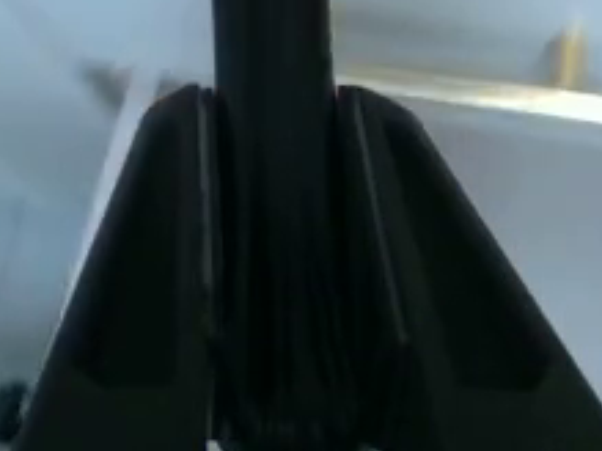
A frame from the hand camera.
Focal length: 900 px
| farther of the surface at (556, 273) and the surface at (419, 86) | the surface at (556, 273) |
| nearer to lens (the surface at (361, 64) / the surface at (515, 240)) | the surface at (361, 64) |
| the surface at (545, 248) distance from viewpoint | 623mm |
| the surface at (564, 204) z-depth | 625mm |
